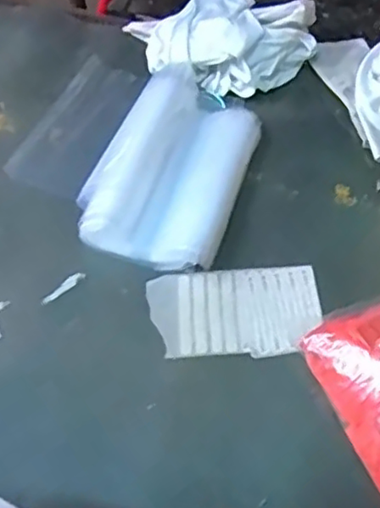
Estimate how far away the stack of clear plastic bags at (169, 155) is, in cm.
66.2
